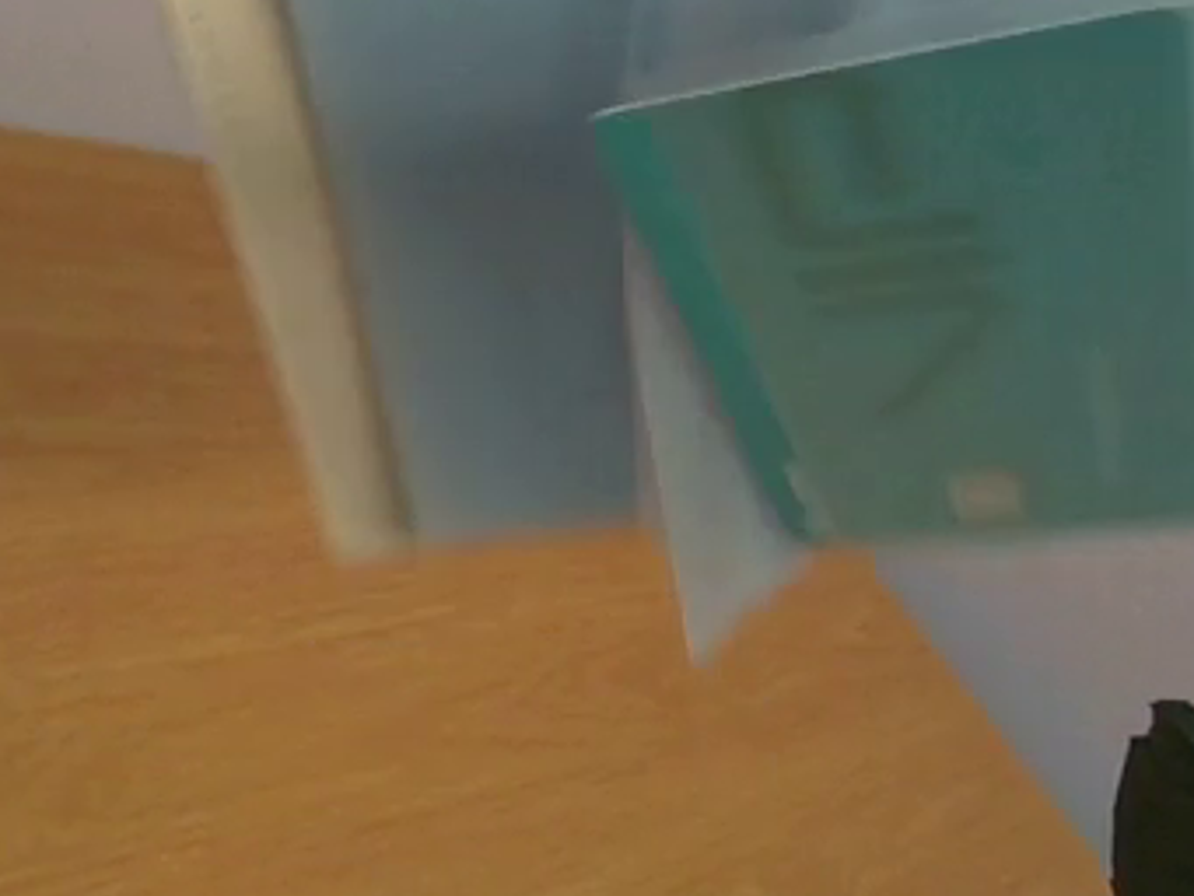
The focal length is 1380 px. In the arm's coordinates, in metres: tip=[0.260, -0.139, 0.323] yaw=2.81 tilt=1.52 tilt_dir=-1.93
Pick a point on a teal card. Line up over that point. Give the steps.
Teal card: at (954, 267)
Going straight down, the gripper lands: below the image
Gap right in the image: about 0.034 m
Gap up in the image: about 0.065 m
Image right, in the arm's axes = (cos(yaw), sin(yaw)) = (cos(2.81), sin(2.81)) = (-0.946, 0.326)
Image up, in the arm's axes = (-sin(yaw), cos(yaw)) = (-0.326, -0.946)
Move = gap right * image right + gap up * image up = 0.034 * (-0.946, 0.326) + 0.065 * (-0.326, -0.946) = (-0.053, -0.050) m
New position = tip + move = (0.260, -0.139) + (-0.053, -0.050) = (0.207, -0.189) m
Length of the move = sqrt((-0.053)^2 + (-0.050)^2) = 0.073 m
Already lined up (within 0.02 m)? 0.073 >= 0.02, so no
